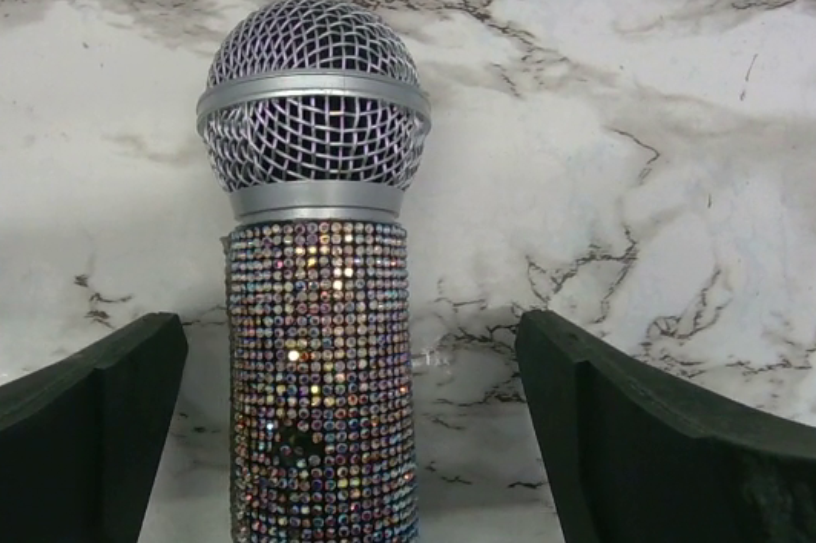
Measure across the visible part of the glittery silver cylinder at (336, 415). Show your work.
Real size ≈ 3.6 cm
Edge pixels: (233, 418), (412, 414)
Size in pixels = √((412 − 233)² + (418 − 414)²) = 179 px
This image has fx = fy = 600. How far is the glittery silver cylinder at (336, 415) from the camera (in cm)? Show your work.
Depth = focal length × real size ÷ size in pixels = 600 × 3.6 ÷ 179 = 12.1 cm
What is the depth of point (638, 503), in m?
0.08
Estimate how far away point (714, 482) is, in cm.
6.5
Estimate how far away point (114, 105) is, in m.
0.16
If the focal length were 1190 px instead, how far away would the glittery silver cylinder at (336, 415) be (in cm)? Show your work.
Depth = focal length × real size ÷ size in pixels = 1190 × 3.6 ÷ 179 = 23.9 cm
